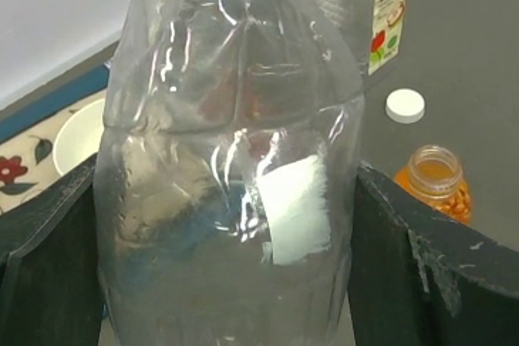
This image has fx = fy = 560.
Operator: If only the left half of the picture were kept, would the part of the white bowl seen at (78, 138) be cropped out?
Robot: No
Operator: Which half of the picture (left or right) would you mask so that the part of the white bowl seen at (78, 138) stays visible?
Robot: Right
